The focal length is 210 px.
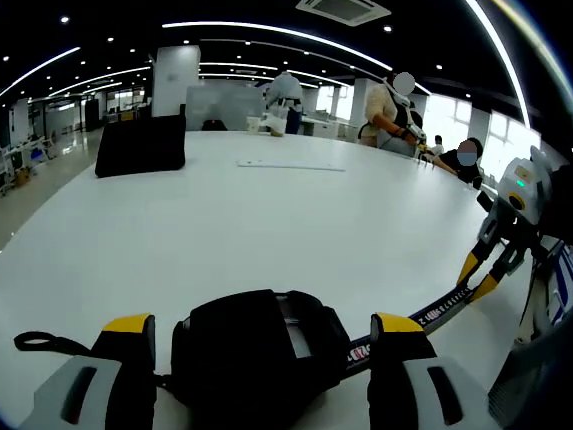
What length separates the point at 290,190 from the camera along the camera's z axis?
1.368 ft

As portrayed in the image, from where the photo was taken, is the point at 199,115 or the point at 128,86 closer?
the point at 199,115

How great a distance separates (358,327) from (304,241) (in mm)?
134

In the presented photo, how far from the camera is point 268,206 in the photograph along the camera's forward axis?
0.344 m

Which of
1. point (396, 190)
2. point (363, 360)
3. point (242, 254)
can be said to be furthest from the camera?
point (396, 190)

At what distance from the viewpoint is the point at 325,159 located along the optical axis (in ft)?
2.310

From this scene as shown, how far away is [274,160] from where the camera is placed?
59.1 centimetres

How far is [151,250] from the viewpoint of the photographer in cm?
20.8

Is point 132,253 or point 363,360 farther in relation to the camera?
point 132,253

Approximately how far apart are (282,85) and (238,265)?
8.888 ft

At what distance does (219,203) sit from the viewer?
32.7 cm

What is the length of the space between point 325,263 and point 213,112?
1127 millimetres

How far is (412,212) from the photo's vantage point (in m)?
0.423

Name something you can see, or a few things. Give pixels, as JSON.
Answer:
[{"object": "tape measure case", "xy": [254, 361]}]

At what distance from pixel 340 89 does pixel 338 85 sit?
146mm

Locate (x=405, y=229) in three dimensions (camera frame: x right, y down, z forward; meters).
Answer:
(0.219, 0.025, 0.346)

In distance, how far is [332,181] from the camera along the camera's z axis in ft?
1.669

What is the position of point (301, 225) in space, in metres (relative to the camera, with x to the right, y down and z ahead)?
(0.022, 0.015, 0.307)
